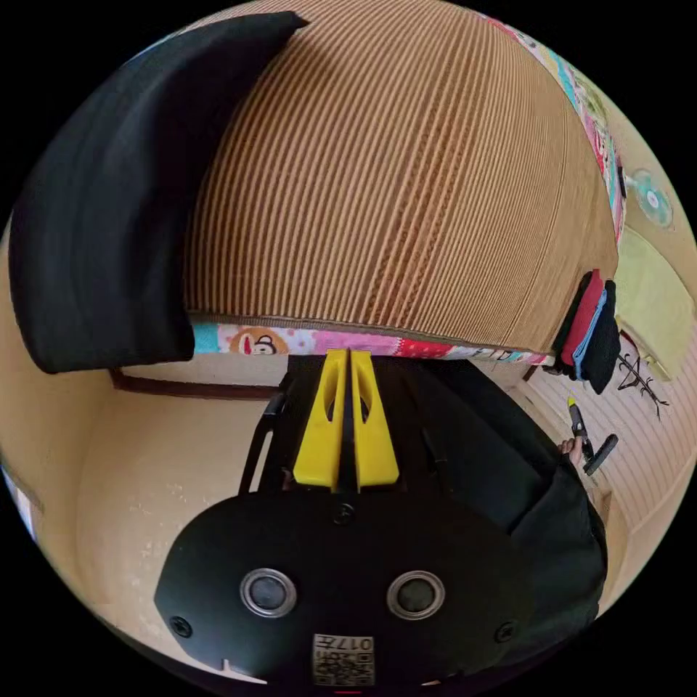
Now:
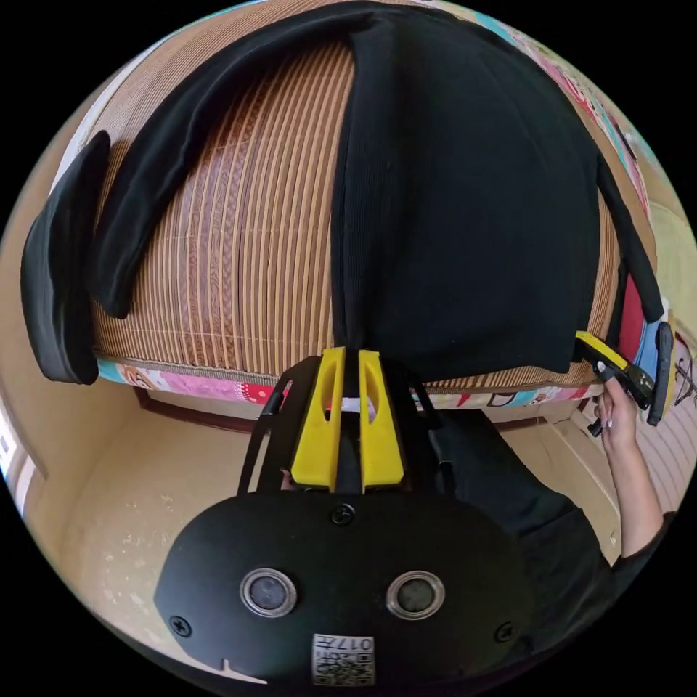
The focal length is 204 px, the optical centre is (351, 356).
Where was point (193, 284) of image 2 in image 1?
[399, 255]
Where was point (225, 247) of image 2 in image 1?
[433, 239]
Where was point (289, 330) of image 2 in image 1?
[447, 305]
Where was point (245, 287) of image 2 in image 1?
[436, 271]
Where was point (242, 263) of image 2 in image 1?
[440, 255]
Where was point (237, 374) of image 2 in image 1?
[402, 333]
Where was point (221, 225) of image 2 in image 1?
[434, 221]
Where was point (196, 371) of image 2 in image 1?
[365, 330]
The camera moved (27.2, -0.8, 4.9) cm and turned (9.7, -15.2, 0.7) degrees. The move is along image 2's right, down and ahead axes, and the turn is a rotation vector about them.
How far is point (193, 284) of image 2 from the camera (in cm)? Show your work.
Same point in image 1: (399, 255)
Lens distortion: too large to triangulate
Depth by eye ≈ 16.3 cm
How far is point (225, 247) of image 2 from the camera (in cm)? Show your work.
Same point in image 1: (433, 239)
Lens distortion: too large to triangulate
Depth by eye ≈ 15.3 cm
